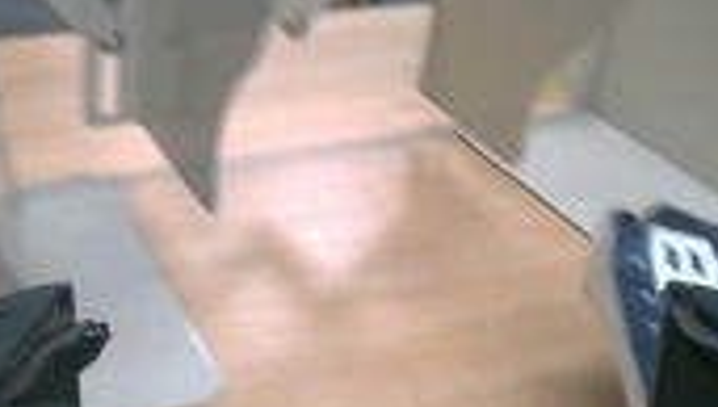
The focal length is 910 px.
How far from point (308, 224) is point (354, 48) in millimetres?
191

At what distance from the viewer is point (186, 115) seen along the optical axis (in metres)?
0.327

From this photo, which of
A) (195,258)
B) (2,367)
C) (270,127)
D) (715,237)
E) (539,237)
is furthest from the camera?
(270,127)

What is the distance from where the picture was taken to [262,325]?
30.7 centimetres

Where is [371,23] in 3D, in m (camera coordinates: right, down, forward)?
(0.006, -0.108, 0.569)

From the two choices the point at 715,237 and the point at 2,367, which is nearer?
the point at 2,367

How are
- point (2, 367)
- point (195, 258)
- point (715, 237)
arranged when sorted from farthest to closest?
point (195, 258) > point (715, 237) > point (2, 367)

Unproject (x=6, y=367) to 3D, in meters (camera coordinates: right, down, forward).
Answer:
(-0.031, 0.014, 0.075)

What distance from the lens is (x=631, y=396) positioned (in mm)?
243

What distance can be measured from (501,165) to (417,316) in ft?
0.417

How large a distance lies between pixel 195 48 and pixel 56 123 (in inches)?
4.61

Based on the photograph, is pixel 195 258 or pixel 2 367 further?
pixel 195 258

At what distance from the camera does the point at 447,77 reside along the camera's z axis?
0.422 metres

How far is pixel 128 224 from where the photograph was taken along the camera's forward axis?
343mm

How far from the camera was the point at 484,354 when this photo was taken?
31.5 centimetres

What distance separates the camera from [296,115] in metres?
0.447

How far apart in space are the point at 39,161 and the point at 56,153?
1.0cm

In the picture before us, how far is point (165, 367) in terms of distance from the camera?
0.280m

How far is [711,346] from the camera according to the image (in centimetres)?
8.9

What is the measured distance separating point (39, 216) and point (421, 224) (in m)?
0.153

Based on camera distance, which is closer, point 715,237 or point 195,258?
point 715,237

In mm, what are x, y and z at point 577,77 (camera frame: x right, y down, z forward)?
(112, -64, 496)

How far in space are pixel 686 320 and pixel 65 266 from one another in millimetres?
259
